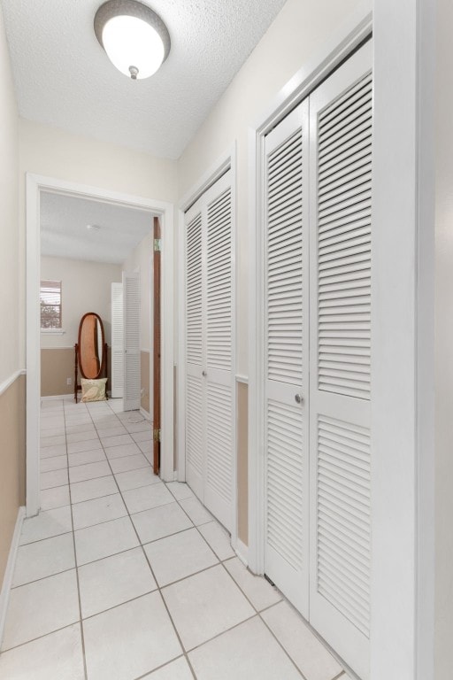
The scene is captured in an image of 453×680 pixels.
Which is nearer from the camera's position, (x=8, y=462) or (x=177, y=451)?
(x=8, y=462)

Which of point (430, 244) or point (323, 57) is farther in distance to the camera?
point (323, 57)

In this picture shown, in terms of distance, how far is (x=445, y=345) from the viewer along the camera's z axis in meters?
0.66

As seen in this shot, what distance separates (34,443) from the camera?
205cm

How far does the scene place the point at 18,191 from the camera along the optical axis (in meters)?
1.98

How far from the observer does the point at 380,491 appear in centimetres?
65

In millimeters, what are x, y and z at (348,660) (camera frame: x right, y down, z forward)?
(415, 1090, 1072)

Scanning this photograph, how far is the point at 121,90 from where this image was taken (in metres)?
1.83

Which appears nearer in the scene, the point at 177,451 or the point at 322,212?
the point at 322,212

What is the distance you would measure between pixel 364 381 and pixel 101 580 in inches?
59.6

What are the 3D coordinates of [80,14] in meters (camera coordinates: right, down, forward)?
(-0.65, -1.44, 1.40)

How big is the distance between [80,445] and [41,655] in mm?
2298

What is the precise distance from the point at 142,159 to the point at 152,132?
0.27 m

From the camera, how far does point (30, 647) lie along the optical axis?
3.80ft

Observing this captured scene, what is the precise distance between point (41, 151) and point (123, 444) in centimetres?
266

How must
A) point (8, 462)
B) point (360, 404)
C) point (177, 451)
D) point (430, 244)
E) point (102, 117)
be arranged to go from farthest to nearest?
point (177, 451) > point (102, 117) > point (8, 462) > point (360, 404) > point (430, 244)

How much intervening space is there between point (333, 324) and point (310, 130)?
76cm

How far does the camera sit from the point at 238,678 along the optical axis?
1.04m

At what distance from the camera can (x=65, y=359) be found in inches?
225

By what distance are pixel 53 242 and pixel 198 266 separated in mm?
3554

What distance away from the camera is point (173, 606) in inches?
52.5

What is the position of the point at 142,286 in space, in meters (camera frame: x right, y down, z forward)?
(-1.18, -0.76, 4.46)

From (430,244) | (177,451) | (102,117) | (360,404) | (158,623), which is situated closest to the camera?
(430,244)
